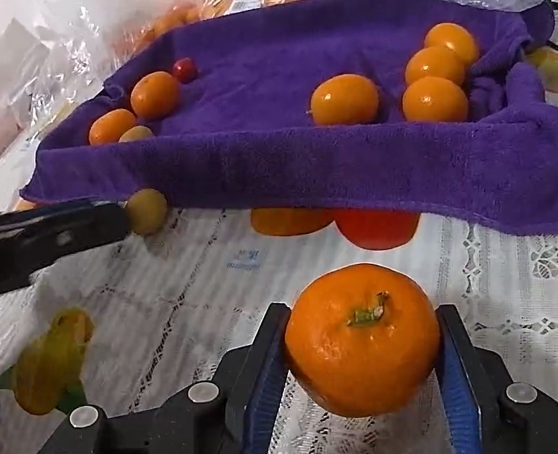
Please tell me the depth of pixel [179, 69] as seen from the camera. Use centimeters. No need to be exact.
Roughly 34 centimeters from the viewpoint.

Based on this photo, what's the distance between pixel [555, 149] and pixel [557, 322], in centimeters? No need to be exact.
I get 6 centimeters.

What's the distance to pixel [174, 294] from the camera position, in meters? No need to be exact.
That's 0.19 meters.

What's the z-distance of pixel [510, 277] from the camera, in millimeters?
I'd estimate 134 millimeters.

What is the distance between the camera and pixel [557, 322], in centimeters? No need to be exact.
Roughly 11 centimeters.

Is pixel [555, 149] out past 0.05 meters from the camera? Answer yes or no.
Yes.

